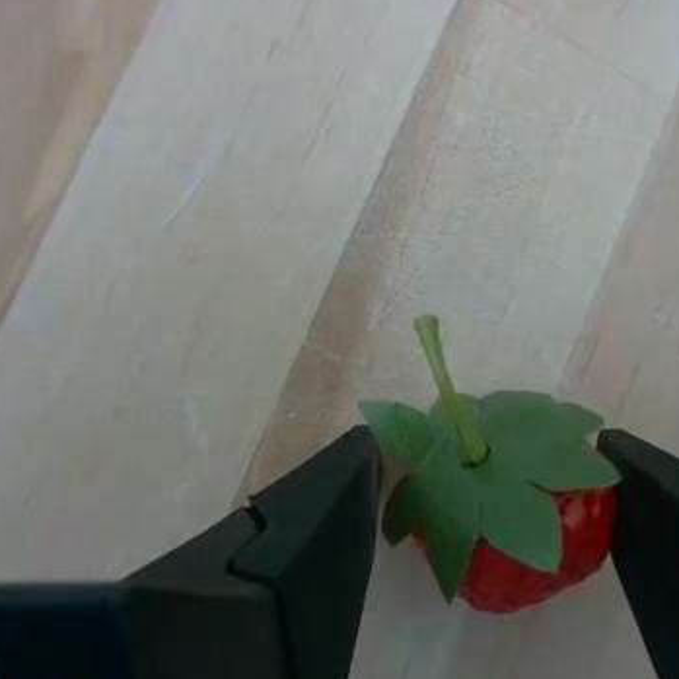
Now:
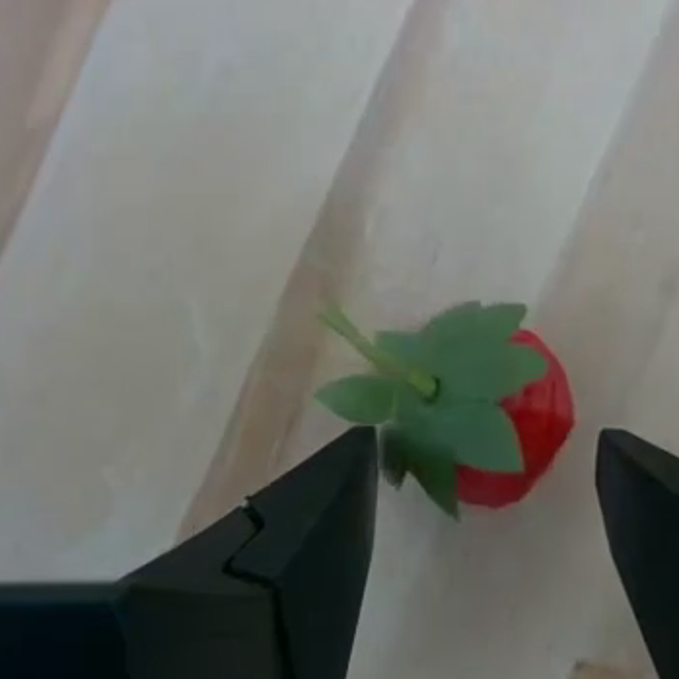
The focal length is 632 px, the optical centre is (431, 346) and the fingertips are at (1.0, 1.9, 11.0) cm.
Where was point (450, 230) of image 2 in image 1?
[461, 316]
